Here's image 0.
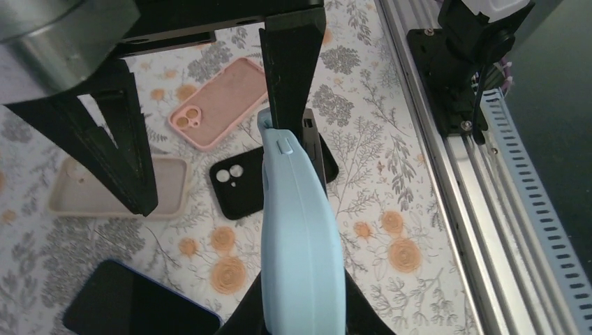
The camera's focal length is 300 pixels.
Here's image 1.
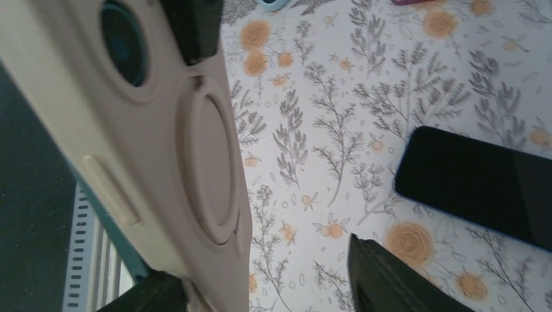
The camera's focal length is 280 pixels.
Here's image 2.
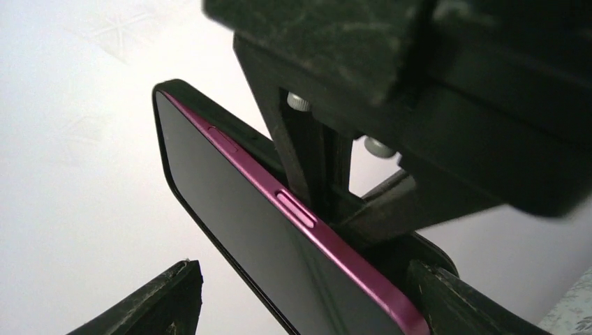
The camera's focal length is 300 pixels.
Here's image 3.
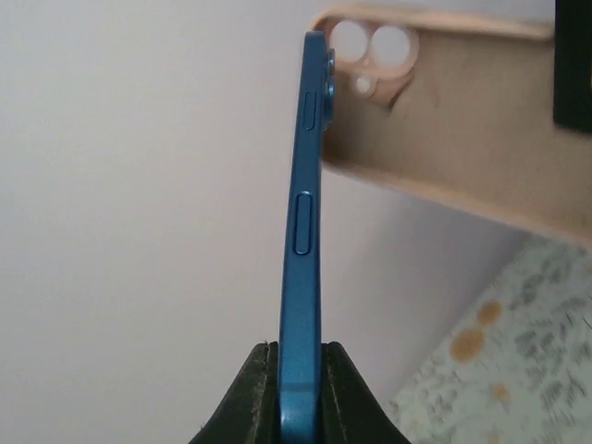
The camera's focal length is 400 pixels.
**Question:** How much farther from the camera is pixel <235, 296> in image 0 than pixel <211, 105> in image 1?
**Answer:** 22.9 centimetres

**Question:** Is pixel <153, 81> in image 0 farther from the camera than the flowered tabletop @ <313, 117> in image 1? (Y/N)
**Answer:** Y

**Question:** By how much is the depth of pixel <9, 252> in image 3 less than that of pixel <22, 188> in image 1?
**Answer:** 5.7 centimetres

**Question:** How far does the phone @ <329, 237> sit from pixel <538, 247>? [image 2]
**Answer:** about 45.7 centimetres

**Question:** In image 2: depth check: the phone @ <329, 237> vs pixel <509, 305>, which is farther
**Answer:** pixel <509, 305>

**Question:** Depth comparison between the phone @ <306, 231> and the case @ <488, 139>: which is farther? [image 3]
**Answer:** the case

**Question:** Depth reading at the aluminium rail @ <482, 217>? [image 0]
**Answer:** about 37.8 centimetres

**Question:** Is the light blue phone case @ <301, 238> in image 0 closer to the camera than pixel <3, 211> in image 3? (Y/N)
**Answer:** Y

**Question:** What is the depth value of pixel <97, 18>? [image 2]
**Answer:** about 43.6 centimetres

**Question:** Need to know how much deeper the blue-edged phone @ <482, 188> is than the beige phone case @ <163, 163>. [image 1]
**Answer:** about 17.4 centimetres

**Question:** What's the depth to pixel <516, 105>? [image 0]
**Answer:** about 45.7 centimetres

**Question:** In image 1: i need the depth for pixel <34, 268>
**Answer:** about 38.1 centimetres

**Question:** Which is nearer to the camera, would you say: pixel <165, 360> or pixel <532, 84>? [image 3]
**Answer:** pixel <532, 84>

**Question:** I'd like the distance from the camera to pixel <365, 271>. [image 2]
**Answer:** about 8.1 centimetres

